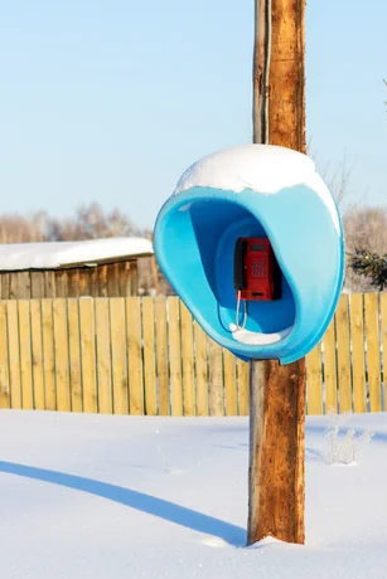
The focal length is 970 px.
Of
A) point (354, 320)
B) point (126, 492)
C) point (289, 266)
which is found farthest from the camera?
point (354, 320)

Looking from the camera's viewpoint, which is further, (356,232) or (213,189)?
(356,232)

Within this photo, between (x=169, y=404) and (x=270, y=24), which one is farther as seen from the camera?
(x=169, y=404)

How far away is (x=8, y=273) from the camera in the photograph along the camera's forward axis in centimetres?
2090

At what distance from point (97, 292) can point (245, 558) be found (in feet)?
58.4

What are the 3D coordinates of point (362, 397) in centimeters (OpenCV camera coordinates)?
(190, 121, 1093)

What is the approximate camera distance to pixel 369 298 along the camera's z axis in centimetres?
1075

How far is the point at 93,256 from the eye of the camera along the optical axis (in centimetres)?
2131

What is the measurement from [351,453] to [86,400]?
575 cm

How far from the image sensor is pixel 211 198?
14.3ft

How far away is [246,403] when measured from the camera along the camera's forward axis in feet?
36.2

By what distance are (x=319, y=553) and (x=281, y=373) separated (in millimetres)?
857

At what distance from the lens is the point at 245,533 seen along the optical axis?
4.96 m

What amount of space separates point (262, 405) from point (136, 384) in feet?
22.3

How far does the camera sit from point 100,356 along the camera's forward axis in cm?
1153

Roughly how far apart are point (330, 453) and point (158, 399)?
5192mm

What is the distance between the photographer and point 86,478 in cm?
639

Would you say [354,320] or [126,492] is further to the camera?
[354,320]

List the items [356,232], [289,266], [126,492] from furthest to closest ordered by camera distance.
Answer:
1. [356,232]
2. [126,492]
3. [289,266]

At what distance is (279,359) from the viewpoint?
183 inches

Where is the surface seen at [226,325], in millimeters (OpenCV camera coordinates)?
(164, 180, 4849)

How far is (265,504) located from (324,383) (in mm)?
6312

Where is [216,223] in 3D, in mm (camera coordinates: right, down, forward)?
(115, -334, 4889)
